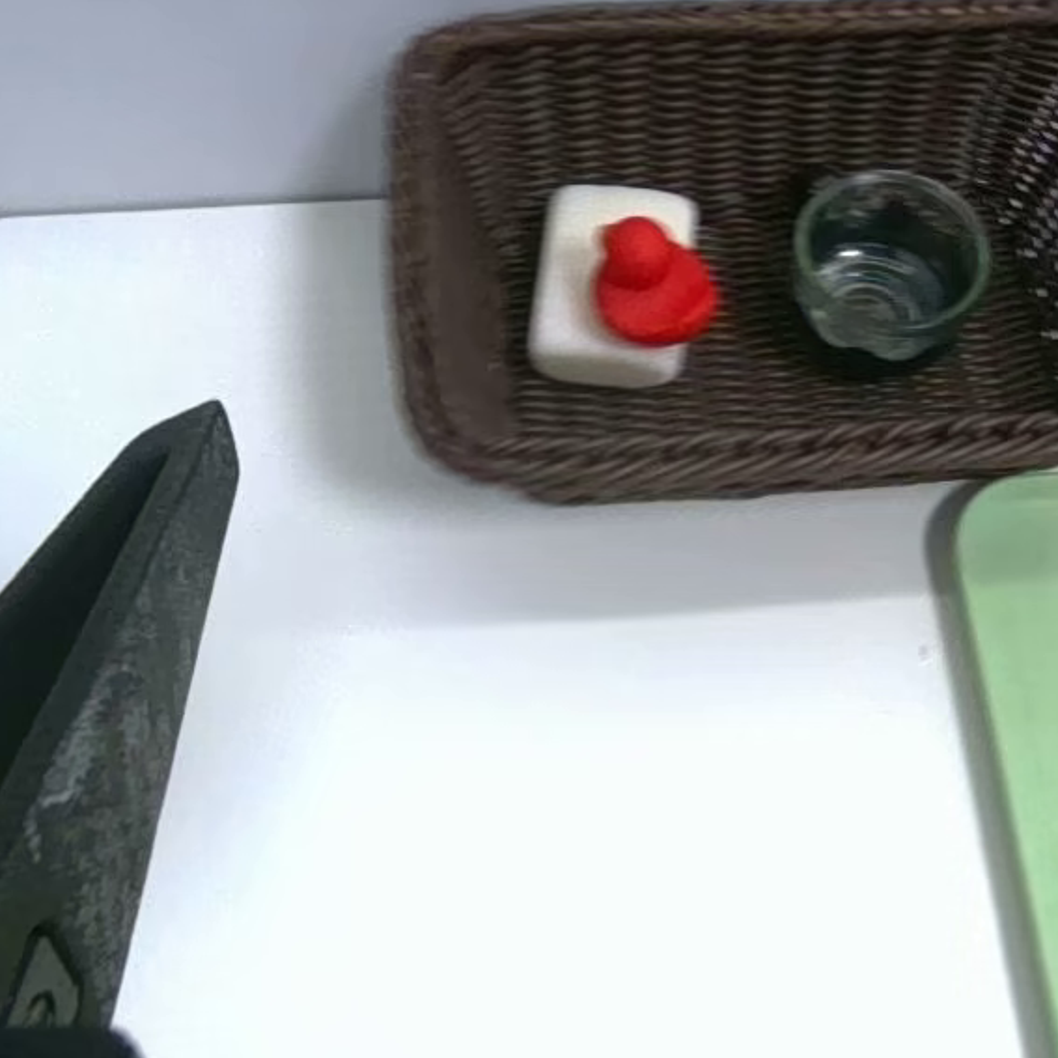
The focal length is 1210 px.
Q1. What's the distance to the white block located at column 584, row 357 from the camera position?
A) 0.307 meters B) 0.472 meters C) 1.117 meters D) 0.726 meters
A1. B) 0.472 meters

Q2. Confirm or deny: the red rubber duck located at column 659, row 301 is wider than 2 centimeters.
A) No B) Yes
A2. B) Yes

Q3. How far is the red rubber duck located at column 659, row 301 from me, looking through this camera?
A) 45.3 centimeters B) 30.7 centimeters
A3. A) 45.3 centimeters

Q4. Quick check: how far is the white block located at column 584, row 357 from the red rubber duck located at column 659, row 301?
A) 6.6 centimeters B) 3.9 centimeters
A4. B) 3.9 centimeters

